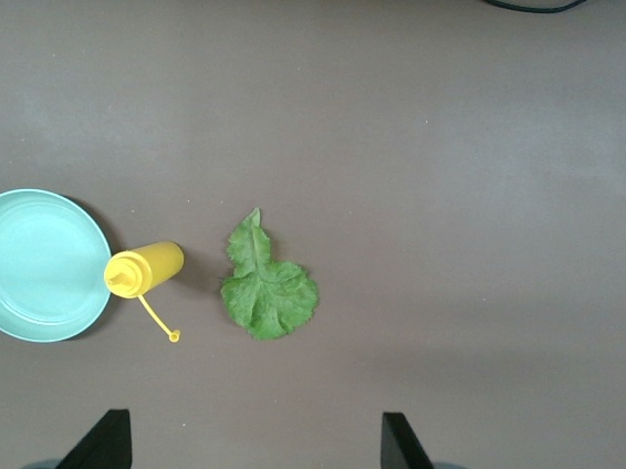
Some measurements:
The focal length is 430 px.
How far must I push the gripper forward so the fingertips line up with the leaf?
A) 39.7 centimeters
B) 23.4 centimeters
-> A
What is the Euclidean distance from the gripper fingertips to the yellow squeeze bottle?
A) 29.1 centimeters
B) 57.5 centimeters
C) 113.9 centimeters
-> A
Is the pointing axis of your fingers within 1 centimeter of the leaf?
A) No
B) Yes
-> A
